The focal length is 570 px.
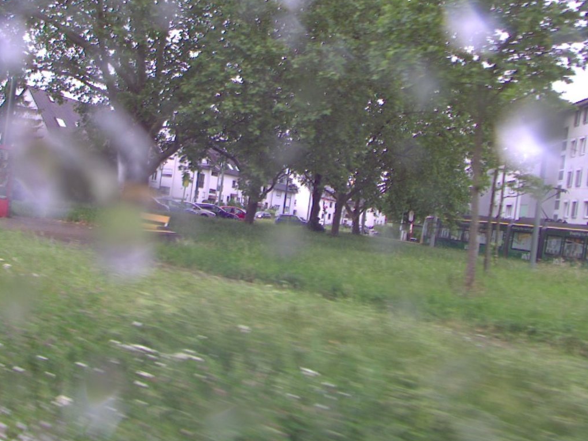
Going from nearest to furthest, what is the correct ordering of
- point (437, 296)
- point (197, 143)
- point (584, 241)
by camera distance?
point (437, 296) < point (197, 143) < point (584, 241)

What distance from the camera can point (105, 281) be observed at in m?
6.76

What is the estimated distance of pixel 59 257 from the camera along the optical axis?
25.7 feet

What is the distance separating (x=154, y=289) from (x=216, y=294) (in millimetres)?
845

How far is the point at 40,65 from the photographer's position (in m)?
25.2

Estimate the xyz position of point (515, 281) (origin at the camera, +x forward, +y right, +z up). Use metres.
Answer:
(17.53, 6.52, -1.72)

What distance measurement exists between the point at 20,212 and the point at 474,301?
15.1m

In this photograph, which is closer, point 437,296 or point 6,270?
point 6,270

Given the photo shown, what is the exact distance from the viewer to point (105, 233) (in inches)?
698

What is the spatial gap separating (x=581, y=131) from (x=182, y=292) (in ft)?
174

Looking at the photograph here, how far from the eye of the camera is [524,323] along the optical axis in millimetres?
9460

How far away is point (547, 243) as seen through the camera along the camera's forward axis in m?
38.3

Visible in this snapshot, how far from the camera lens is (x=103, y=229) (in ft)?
61.5

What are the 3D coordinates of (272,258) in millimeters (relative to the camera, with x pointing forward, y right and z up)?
(14753, -605, -936)

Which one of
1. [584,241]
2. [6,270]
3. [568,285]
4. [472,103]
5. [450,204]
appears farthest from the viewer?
[584,241]

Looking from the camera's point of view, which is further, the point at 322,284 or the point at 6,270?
the point at 322,284

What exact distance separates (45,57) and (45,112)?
33.3 meters

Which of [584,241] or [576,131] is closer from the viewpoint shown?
[584,241]

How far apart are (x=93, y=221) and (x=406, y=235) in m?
52.6

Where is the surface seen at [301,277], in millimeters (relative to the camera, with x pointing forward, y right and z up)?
(11433, 126, -1102)

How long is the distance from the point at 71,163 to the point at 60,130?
3.88 metres

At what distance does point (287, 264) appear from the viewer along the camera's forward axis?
13.2 meters

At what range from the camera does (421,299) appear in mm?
11192
